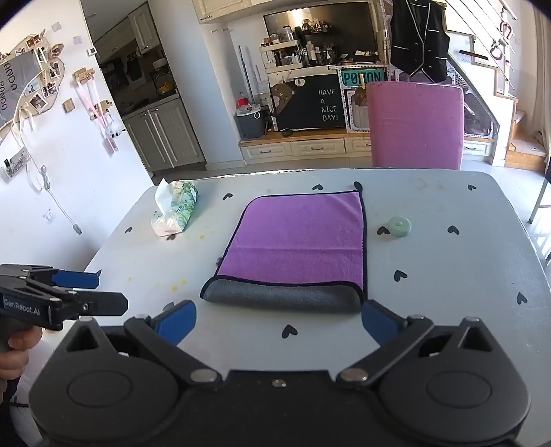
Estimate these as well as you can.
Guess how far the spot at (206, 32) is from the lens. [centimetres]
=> 161.4 cm.
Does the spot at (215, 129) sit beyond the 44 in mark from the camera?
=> yes
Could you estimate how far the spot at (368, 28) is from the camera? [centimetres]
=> The spot at (368, 28) sits about 162.5 cm away.
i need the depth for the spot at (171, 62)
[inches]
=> I'd say 70.9 in.
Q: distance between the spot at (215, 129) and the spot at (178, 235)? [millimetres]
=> About 1986 mm, straight-line.
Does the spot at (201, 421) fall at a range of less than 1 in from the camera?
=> no
